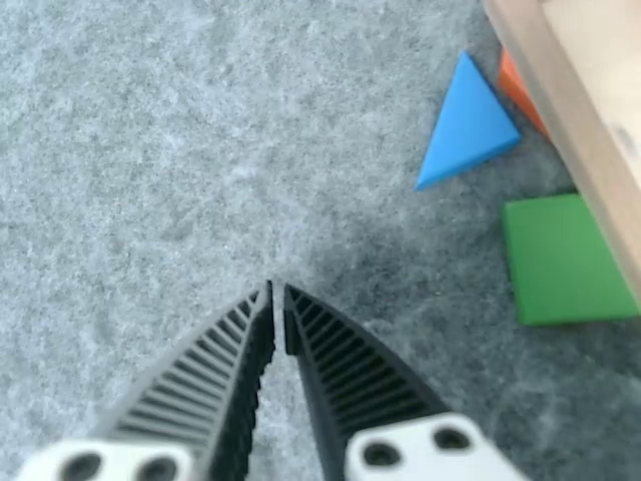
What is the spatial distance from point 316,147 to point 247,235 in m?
0.036

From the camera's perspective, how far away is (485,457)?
7.1 centimetres

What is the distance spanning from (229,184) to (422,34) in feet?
0.254

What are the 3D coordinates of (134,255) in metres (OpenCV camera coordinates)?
(-0.061, 0.007, 0.159)

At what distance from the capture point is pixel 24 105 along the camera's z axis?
0.585 feet

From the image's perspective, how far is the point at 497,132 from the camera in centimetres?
12.6

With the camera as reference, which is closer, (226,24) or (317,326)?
(317,326)

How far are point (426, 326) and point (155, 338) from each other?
0.088 m

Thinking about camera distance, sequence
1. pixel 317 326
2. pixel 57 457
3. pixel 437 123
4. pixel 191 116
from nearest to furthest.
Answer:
pixel 57 457
pixel 317 326
pixel 437 123
pixel 191 116

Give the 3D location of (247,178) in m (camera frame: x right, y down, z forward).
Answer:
(-0.021, -0.019, 0.151)

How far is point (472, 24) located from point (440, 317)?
89 millimetres

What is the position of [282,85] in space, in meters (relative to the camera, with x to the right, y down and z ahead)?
(-0.009, -0.050, 0.152)

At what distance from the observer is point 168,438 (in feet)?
0.257

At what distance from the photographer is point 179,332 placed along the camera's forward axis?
5.91 inches

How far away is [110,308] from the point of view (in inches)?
6.25

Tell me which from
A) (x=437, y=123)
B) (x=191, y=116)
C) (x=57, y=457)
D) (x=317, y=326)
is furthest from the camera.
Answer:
(x=191, y=116)

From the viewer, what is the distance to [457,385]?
0.419 ft

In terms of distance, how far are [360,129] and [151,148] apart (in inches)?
2.92

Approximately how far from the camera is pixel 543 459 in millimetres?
120

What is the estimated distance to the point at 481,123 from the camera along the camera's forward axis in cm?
12.7

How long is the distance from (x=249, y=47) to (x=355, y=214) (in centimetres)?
6.9

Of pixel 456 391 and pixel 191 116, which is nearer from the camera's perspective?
pixel 456 391
